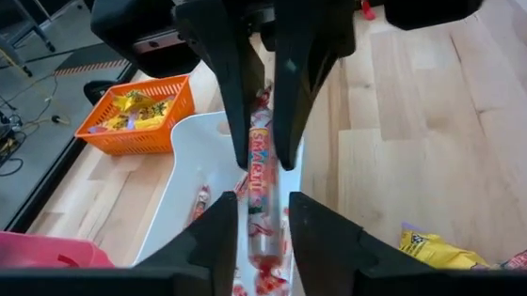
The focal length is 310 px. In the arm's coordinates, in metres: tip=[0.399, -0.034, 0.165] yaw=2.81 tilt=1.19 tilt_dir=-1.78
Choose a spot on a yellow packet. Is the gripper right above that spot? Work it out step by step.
Yellow packet: pixel (426, 247)
Spot straight below the gripper: (266, 208)
Offset right in the picture ≈ 0.086 m
Offset up in the picture ≈ 0.041 m (as if seen from straight overhead; perspective puts the point's pixel below the landing spot)
Picture right, in the arm's axes = (cos(yaw), sin(yaw)) = (cos(2.81), sin(2.81)) = (-0.946, 0.326)
Picture up, in the arm's axes = (-sin(yaw), cos(yaw)) = (-0.326, -0.946)
Move = offset right · picture right + offset up · picture up = 0.086 · (-0.946, 0.326) + 0.041 · (-0.326, -0.946) = (-0.095, -0.011) m
Goal = tip + move = (0.399, -0.034) + (-0.095, -0.011) = (0.304, -0.045) m
Distance to move = √((-0.095)² + (-0.011)²) = 0.096 m
Lined up (within 0.02 m)? 0.096 ≥ 0.02, so no
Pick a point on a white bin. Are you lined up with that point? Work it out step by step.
White bin: pixel (202, 148)
Spot straight below the gripper: (266, 208)
Offset right in the picture ≈ -0.085 m
Offset up in the picture ≈ 0.180 m
Picture right, in the arm's axes = (cos(yaw), sin(yaw)) = (cos(2.81), sin(2.81)) = (-0.946, 0.326)
Picture up, in the arm's axes = (-sin(yaw), cos(yaw)) = (-0.326, -0.946)
Move = offset right · picture right + offset up · picture up = -0.085 · (-0.946, 0.326) + 0.180 · (-0.326, -0.946) = (0.022, -0.198) m
Goal = tip + move = (0.399, -0.034) + (0.022, -0.198) = (0.421, -0.232) m
Distance to move = √(0.022² + (-0.198)²) = 0.199 m
Lined up (within 0.02 m)? 0.199 ≥ 0.02, so no
